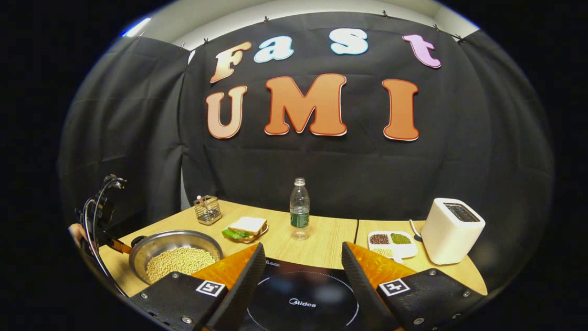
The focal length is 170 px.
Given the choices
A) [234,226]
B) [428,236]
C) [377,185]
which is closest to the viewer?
[428,236]

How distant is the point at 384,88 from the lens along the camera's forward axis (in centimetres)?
54.5

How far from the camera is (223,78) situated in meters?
0.772

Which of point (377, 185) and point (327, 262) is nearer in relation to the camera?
point (327, 262)

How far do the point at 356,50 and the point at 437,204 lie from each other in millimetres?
769

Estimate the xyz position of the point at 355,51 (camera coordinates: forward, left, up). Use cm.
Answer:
(54.6, -26.6, 59.0)

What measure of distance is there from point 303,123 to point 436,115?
59.0cm

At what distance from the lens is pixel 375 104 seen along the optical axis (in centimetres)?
57.0

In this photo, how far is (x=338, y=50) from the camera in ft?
1.868

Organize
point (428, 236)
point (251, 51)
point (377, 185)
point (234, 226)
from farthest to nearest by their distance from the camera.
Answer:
point (251, 51) → point (377, 185) → point (234, 226) → point (428, 236)

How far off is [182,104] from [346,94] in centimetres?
103.8

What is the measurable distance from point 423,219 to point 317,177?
55.9 centimetres

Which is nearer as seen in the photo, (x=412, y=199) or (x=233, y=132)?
(x=412, y=199)

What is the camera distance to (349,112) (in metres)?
0.609

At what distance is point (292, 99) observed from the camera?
0.668 meters

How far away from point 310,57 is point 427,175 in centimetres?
78.3

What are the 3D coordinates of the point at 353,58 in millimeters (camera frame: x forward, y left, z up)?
(555, -250, 539)

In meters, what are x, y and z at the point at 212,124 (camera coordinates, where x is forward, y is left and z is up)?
(0.826, 0.453, 0.257)

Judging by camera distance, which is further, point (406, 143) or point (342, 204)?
point (342, 204)

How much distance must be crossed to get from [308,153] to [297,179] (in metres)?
0.227

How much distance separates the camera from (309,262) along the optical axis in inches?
15.36

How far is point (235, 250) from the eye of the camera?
44.7 cm

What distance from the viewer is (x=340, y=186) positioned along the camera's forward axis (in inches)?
26.52
